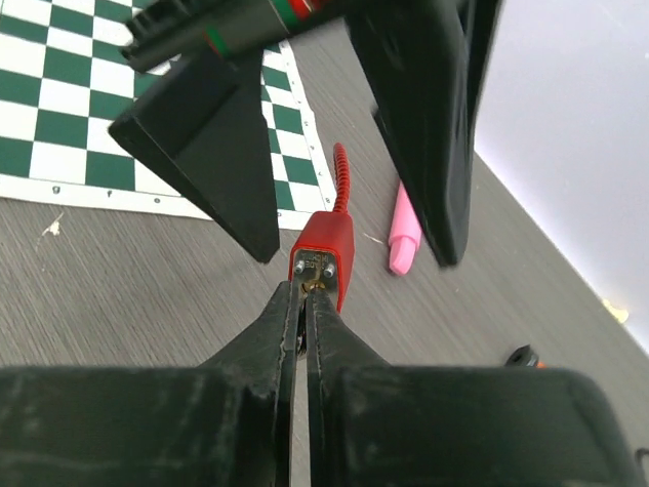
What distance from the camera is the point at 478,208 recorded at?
61.6 cm

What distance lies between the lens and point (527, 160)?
0.683m

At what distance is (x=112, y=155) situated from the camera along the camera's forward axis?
36.1cm

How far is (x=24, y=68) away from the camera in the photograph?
1.194 ft

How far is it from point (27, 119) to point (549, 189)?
0.664 metres

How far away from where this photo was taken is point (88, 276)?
0.983ft

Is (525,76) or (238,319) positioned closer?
(238,319)

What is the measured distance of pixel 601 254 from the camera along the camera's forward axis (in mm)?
655

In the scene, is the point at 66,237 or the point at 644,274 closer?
the point at 66,237

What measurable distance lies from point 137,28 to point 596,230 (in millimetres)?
689

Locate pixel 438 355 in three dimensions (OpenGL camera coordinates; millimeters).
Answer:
(108, -107, -426)

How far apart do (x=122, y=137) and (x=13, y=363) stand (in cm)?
18.2

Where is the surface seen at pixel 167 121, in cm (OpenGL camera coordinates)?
(-5.4, 4.2, -15.1)

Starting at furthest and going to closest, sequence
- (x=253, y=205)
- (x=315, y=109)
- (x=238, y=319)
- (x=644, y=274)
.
(x=644, y=274)
(x=315, y=109)
(x=238, y=319)
(x=253, y=205)

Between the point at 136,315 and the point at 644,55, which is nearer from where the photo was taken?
the point at 136,315

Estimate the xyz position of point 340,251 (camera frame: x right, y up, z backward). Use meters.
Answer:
(0.005, -0.003, -0.151)

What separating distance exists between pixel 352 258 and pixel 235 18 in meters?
0.095

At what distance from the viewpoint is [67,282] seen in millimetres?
291

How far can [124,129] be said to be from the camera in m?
0.150

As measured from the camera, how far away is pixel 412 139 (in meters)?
0.109

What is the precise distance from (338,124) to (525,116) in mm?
306

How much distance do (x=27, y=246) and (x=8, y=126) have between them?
107 millimetres

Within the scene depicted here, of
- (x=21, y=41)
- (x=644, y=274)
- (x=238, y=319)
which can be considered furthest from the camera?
(x=644, y=274)
